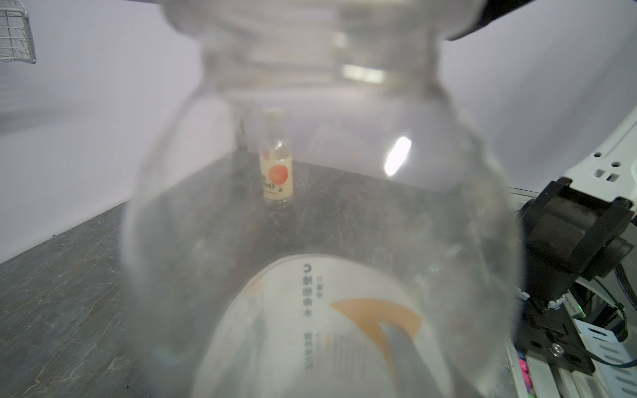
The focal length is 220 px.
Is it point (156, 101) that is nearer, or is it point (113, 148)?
point (113, 148)

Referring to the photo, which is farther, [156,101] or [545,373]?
[156,101]

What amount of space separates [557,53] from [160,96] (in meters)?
0.877

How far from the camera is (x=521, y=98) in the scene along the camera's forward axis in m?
0.484

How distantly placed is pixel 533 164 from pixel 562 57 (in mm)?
213

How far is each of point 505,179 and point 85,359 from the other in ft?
2.700

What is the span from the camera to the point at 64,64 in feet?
1.326

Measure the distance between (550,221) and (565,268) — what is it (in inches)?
1.94

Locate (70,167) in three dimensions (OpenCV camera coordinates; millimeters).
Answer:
(-487, -51, 433)

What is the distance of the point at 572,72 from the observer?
448mm

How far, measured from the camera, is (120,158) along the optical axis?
0.505m

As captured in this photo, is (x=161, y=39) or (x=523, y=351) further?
(x=161, y=39)

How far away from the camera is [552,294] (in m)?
0.269

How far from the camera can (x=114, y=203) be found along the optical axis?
50.8 cm

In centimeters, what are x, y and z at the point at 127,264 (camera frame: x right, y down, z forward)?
(-25.0, 8.3, 28.7)

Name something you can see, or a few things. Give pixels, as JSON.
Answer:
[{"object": "orange-marked bottle", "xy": [277, 172]}, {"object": "held bottle", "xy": [310, 241]}]

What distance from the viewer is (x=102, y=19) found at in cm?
43.8

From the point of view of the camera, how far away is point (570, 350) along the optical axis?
0.253 m
